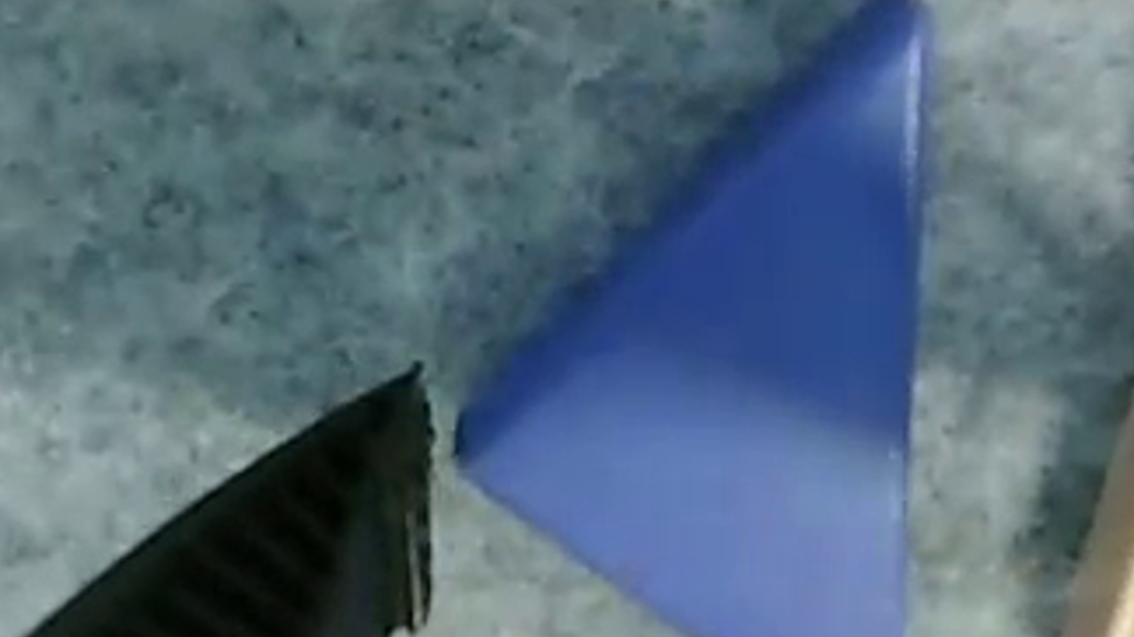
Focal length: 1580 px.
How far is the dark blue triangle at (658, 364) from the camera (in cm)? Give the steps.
Physical size: about 2.9 cm
Edge pixels: (508, 358), (910, 375)
Apparent size = sqrt((910 - 508)^2 + (375 - 358)^2) = 402 px
Depth = focal length * physical size / apparent size = 1580 * 2.9 / 402 = 11.4 cm
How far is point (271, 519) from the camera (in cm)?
10.7
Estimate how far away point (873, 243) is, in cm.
11.0
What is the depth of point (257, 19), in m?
0.11
